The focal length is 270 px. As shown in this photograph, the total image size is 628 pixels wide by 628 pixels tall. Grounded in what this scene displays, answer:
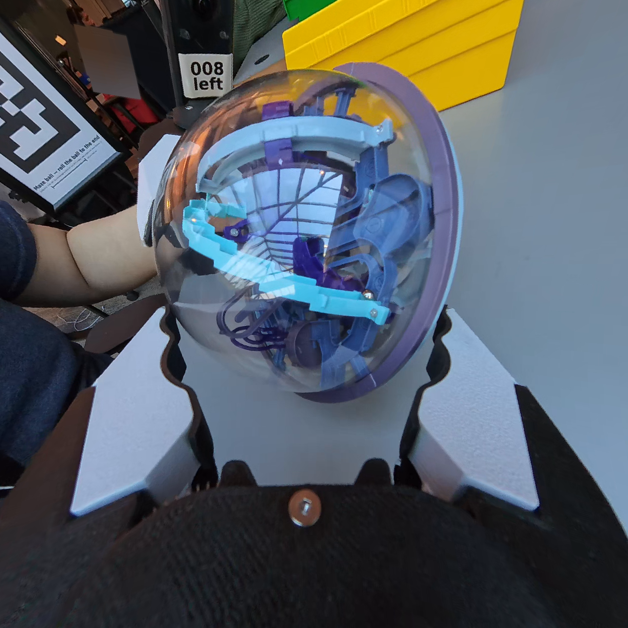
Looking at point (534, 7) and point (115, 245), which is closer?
point (115, 245)

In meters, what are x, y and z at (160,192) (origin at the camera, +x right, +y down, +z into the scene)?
(-0.068, -0.054, 0.120)

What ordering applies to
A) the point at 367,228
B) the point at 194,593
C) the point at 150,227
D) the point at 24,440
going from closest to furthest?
the point at 194,593 < the point at 367,228 < the point at 150,227 < the point at 24,440

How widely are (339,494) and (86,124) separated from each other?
0.896 metres

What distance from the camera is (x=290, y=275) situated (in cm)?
9.7

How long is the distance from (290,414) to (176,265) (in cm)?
14.4

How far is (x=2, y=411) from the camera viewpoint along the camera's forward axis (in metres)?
0.206

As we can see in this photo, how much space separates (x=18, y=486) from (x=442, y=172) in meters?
0.143

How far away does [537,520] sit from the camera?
52mm

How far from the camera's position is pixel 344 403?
19.9 cm

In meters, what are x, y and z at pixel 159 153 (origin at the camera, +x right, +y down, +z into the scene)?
(-0.098, -0.102, 0.172)

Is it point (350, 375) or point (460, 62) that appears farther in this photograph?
point (460, 62)

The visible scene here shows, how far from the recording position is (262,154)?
0.337 feet

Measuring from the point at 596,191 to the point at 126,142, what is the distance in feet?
9.734

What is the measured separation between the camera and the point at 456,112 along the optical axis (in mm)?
329

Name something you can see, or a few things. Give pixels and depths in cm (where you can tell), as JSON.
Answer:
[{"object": "small steel ball", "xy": [366, 294]}, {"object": "turquoise track", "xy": [266, 273], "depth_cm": 9.9}, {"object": "maze ball", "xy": [301, 231], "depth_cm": 9.9}, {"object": "grey table", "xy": [548, 238], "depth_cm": 20.5}]

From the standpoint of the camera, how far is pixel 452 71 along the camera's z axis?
30.3 cm

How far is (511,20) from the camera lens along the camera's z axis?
266mm
